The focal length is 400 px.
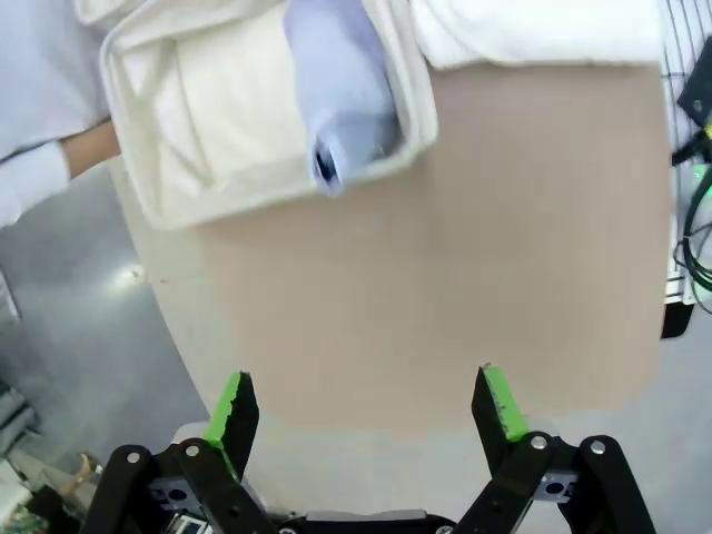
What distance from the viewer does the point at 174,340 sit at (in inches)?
72.45

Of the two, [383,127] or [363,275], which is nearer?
[383,127]

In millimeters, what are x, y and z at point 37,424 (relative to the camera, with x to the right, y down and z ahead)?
(-3248, 1561, 2976)

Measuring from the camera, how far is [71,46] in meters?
0.366

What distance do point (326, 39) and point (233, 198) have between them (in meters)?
0.157

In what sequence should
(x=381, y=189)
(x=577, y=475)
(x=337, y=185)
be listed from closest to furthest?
(x=577, y=475), (x=337, y=185), (x=381, y=189)

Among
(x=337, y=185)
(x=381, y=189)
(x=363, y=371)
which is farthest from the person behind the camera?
(x=363, y=371)

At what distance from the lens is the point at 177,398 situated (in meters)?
2.046

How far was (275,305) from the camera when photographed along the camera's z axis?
0.522 meters

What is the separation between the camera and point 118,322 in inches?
75.65

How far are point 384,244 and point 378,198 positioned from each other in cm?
5.3

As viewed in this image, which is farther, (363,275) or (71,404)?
(71,404)

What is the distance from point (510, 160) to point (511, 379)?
0.284m

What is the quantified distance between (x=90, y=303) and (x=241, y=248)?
1.974 meters

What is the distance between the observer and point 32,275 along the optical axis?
2.006 m

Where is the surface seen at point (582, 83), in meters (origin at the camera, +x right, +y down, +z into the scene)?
(0.234, -0.193, 0.336)

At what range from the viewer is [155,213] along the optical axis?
1.220 feet

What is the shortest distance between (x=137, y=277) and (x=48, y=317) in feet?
3.608

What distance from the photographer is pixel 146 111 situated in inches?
15.12

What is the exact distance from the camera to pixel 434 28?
29.0 cm

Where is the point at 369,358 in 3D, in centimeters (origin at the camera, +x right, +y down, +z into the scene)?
(2.0, 11.5, 52.5)

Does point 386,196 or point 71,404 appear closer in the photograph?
point 386,196

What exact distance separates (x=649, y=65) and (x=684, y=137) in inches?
8.62
